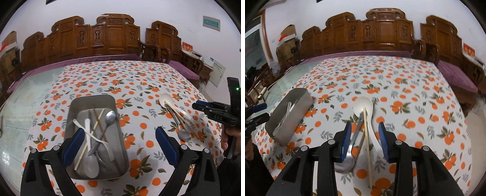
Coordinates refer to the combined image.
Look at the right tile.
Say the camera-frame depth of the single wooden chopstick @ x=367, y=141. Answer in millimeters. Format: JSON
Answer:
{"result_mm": 186}
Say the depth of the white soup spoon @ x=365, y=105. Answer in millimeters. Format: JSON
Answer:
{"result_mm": 240}
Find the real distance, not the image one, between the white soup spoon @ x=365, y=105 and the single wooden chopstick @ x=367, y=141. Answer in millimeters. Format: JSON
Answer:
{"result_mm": 93}
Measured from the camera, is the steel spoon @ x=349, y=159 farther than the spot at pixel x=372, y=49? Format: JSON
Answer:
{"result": false}
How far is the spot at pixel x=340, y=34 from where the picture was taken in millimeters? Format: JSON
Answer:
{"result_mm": 1099}
